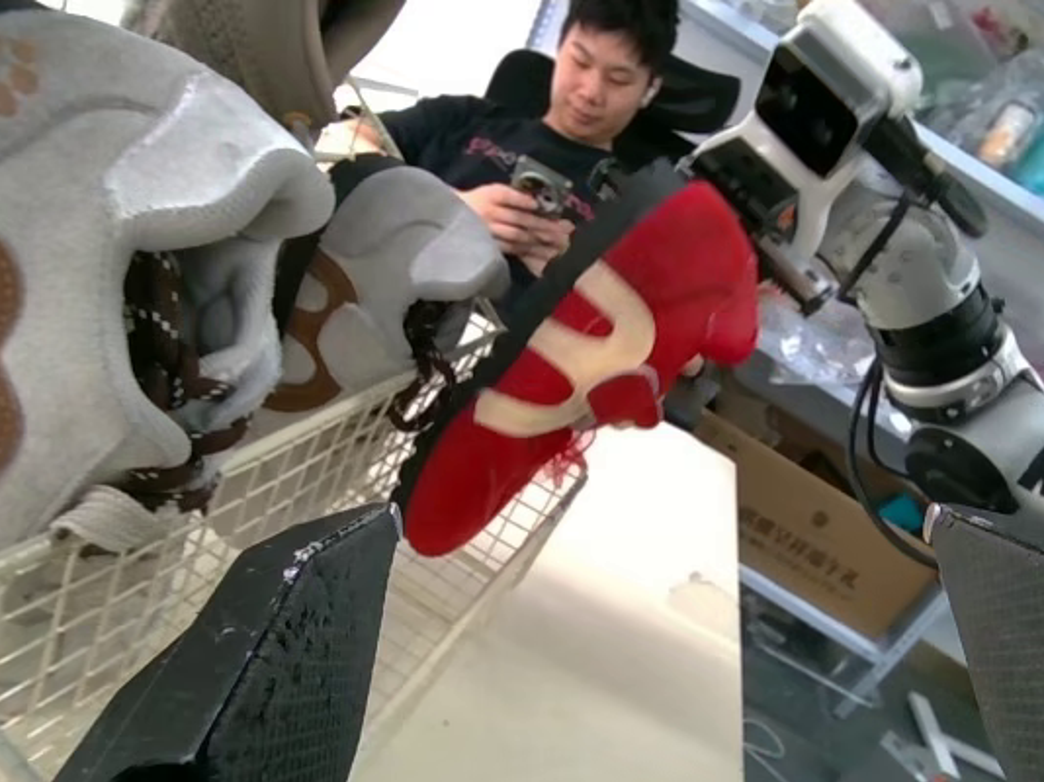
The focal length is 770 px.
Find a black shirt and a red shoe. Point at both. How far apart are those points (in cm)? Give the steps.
Black shirt: at (462, 137), depth ≈ 119.5 cm
Red shoe: at (657, 294), depth ≈ 23.3 cm
Difference in the image plane ≈ 50.6 cm
Depth difference = 119.5 − 23.3 = 96.2 cm
Total distance = √(difference in the image plane² + depth difference²) = √(50.6² + 96.2²) = 108.7 cm
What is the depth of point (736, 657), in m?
0.510
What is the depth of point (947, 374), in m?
0.388
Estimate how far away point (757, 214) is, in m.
0.302
